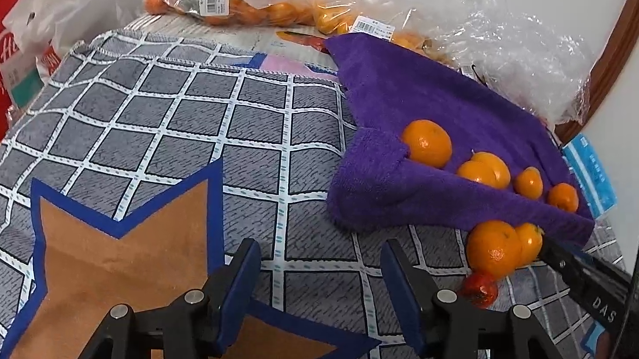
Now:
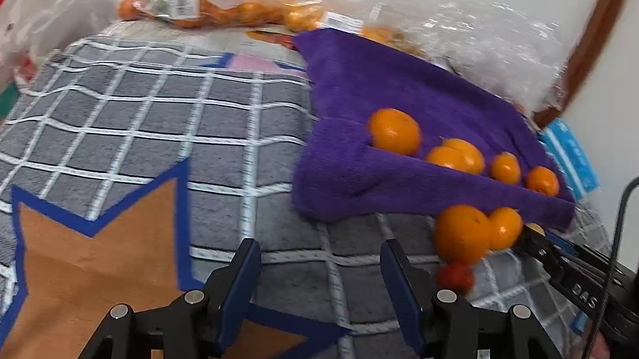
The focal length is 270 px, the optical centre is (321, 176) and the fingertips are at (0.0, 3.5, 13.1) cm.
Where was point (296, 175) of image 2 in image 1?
[332, 184]
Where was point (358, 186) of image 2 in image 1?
[391, 198]
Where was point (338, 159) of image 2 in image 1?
[373, 170]
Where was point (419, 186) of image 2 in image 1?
[450, 199]
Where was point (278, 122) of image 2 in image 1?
[311, 127]
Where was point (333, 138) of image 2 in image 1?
[369, 148]
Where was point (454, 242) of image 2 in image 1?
[481, 256]
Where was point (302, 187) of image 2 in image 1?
[338, 197]
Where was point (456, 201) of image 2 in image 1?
[484, 216]
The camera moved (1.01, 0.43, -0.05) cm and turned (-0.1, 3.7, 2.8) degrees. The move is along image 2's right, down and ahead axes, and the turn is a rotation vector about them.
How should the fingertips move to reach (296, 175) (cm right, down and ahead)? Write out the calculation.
Same point in image 1: (332, 184)
Lens distortion: small
Without the rotation = (332, 184) rotated by (0.1, -3.7, -2.8) degrees = (315, 183)
Parallax in x = 315 − 296 = 19 px
Pixels from centre = 315 − 321 = -6 px
Depth = (focal length × move right − pixels from centre × move ahead) ÷ parallax = (270 × 1.01 − (-6) × (-0.05)) ÷ 19 = (272.7 − 0.3) ÷ 19 = 272.4 ÷ 19 = 14.3 cm
Right of the camera = (x − centre x) × depth ÷ focal length = (296 − 321) × 14.3 ÷ 270 = -1.3 cm
Down from the camera = (y − centre y) × depth ÷ focal length = (175 − 176) × 14.3 ÷ 270 = -0.1 cm
From the fingertips = (right, down, depth) − fingertips = (-1.3, -0.1, 14.3) − (0.0, 3.5, 13.1) = (-1.3, -3.6, 1.2) cm
If I closed now, would that point be between the fingertips? no
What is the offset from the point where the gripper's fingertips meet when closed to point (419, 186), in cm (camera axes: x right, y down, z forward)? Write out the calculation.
Same point in image 1: (450, 199)
Lens distortion: too large to triangulate
Depth by eye ≈ 15.6 cm
Right of the camera ≈ 6.0 cm
Down from the camera ≈ 0.6 cm
From the fingertips = (right, down, depth) − fingertips = (6.0, 0.6, 15.6) − (0.0, 3.5, 13.1) = (6.0, -2.9, 2.5) cm
If I closed now, would that point be between the fingertips? no
